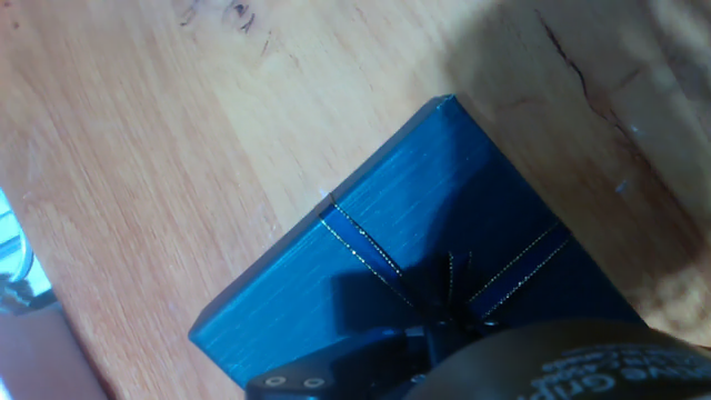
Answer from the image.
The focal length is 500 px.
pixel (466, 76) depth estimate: 13.1in
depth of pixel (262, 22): 13.5in
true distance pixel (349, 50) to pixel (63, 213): 9.1in
